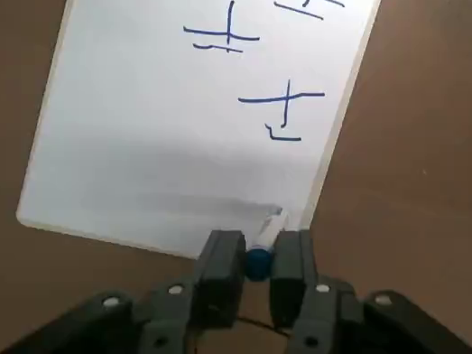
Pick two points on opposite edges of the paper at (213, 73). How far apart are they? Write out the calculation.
Real size: about 22.2 cm
Edges: (58, 37), (347, 105)
Size in the image = sqrt((347 - 58)^2 + (105 - 37)^2) = 297 px
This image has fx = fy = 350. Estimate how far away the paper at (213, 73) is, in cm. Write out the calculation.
Depth = focal length * real size / size in the image = 350 * 22.2 / 297 = 26.2 cm
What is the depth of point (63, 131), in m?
0.26
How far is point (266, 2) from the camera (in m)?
0.27
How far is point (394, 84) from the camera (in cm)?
29.6
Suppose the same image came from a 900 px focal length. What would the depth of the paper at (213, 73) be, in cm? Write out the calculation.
Depth = focal length * real size / size in the image = 900 * 22.2 / 297 = 67.3 cm
